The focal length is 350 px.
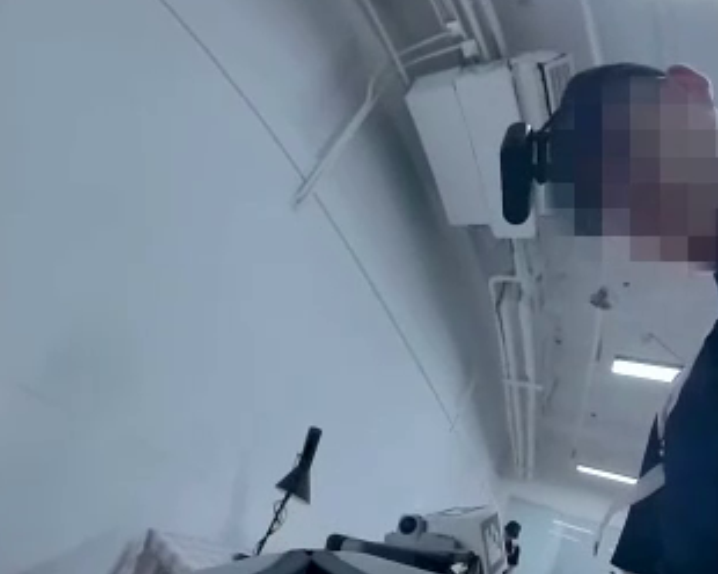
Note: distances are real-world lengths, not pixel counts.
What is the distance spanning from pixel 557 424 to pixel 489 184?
16.939ft

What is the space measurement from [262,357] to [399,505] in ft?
6.183

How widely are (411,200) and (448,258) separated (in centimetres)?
73.8

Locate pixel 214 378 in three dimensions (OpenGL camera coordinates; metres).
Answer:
(-0.503, -0.307, -1.112)

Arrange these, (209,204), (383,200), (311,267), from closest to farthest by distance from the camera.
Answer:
(209,204) < (311,267) < (383,200)

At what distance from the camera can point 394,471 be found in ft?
7.368

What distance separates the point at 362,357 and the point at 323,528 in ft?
3.238

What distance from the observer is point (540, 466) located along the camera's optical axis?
5.715 metres

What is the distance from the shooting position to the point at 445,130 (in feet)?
6.156

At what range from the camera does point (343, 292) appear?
174.5cm

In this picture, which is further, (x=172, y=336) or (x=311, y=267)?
(x=311, y=267)

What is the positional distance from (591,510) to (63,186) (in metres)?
7.593

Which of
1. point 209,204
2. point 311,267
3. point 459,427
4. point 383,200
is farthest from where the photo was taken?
point 459,427

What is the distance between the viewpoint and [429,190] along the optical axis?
8.538 ft

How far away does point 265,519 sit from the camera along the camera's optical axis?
125.4 cm

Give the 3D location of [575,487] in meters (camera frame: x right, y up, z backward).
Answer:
(4.066, -3.347, -5.229)

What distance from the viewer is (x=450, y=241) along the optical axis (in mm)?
2924

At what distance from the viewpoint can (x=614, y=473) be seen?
504.1 cm

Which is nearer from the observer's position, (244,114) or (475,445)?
(244,114)

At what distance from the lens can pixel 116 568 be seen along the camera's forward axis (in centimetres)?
69.5

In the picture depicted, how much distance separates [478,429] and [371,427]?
254.3 cm

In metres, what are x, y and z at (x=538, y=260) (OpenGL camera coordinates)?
(1.396, 0.245, -2.694)

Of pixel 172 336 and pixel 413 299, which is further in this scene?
pixel 413 299
